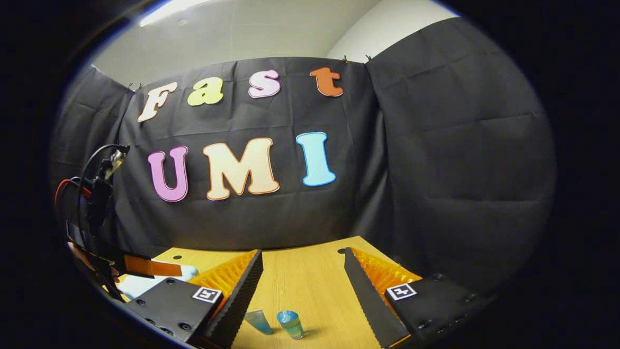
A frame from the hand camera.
Input: From this vantage point, how far off is the spot at pixel (396, 109) (cm)? No need to be exact. Say it as you would aloud.
Output: Ninety-four centimetres.
Input: Find the real distance, not the image one, between the spot at pixel (450, 193) and the spot at pixel (225, 180). I need it in cm. No need to be exact. Say it as you would aloud.
Output: One hundred ten centimetres.
Input: Estimate the true distance between the spot at pixel (401, 245) and the spot at pixel (365, 95). I need it in cm. No need to be exact. Say it as you would aloud.
Output: One hundred eighteen centimetres.
Input: Need depth of the spot at pixel (450, 193) from the camera. I need it in cm. No need to be exact. Say it as you would aloud.
Output: Sixty-one centimetres.
Input: Distance from camera to the spot at pixel (365, 95): does it exceed 80 centimetres?
Output: Yes.
Input: What's the z-distance of the spot at pixel (225, 180) from the camera (cm)? No need to be exact. Say it as you would aloud.
Output: Seventy-eight centimetres.
Input: Depth comparison between the spot at pixel (401, 245) and the spot at pixel (171, 133): which is farther?
Output: The spot at pixel (401, 245).
